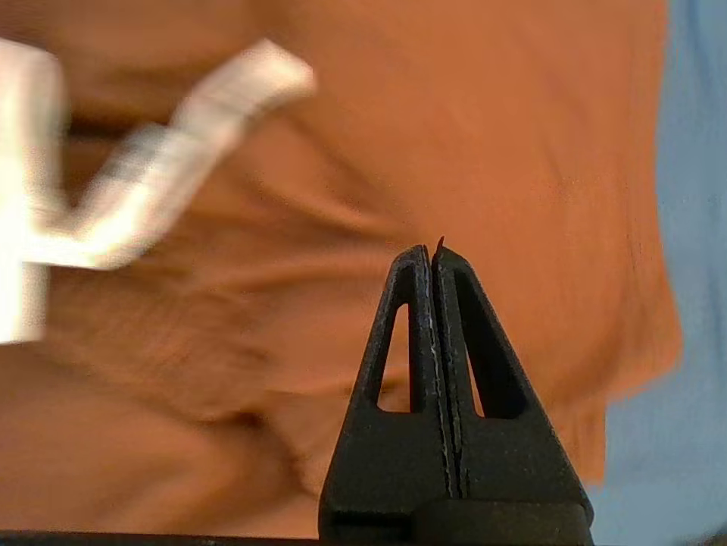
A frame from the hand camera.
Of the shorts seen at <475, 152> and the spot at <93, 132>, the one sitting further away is the shorts seen at <475, 152>.
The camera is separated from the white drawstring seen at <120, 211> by 20.9 centimeters.
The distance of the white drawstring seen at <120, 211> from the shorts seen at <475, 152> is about 17.8 centimeters.
